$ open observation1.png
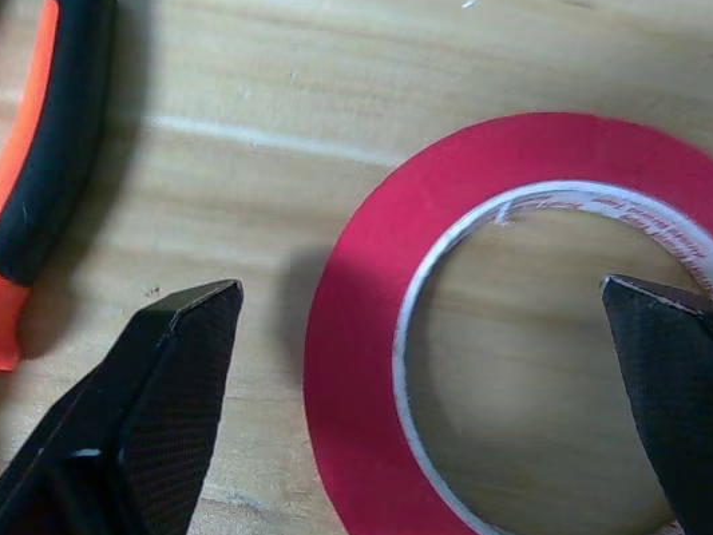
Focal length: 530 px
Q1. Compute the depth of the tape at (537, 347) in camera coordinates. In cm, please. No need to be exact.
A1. 11

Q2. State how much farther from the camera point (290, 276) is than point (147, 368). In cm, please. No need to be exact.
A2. 5

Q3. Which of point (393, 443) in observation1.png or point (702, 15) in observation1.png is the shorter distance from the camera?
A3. point (393, 443) in observation1.png

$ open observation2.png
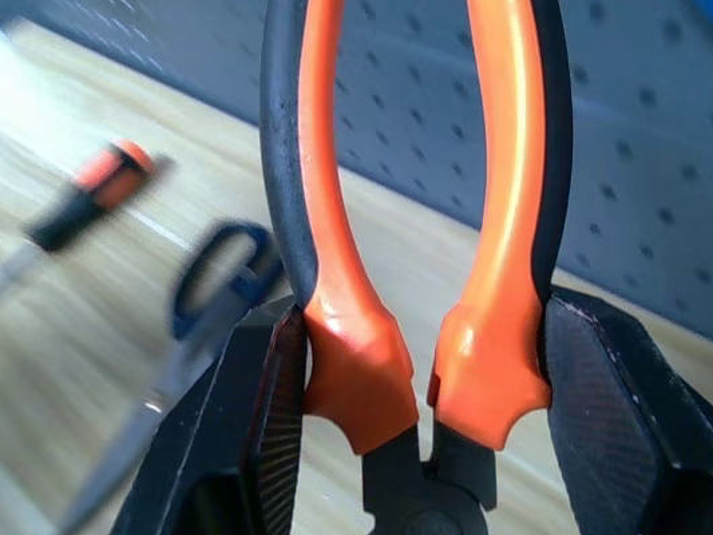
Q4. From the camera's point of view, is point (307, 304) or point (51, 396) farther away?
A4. point (51, 396)

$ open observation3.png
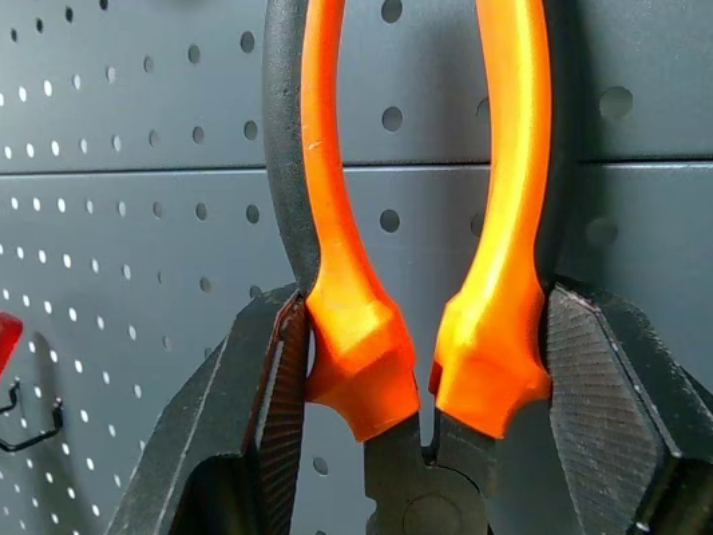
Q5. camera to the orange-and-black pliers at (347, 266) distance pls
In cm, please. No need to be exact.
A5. 8

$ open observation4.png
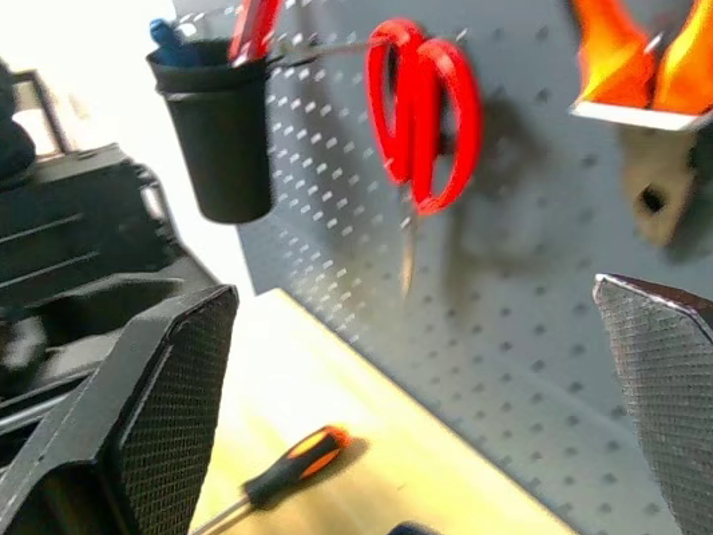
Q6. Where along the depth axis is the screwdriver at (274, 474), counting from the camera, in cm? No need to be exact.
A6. 37

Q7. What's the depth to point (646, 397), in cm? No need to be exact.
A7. 9

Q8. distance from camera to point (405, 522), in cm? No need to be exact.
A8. 34

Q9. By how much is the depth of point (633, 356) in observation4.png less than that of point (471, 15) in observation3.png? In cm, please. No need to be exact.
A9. 2

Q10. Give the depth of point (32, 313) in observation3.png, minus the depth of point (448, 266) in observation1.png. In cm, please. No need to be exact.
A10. 14

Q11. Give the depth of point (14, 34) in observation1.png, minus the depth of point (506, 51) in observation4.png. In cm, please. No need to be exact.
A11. -10

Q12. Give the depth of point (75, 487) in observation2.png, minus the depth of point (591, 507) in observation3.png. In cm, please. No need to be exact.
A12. 16

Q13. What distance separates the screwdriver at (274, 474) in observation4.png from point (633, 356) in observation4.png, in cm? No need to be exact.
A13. 33

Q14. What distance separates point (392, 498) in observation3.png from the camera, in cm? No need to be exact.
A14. 9

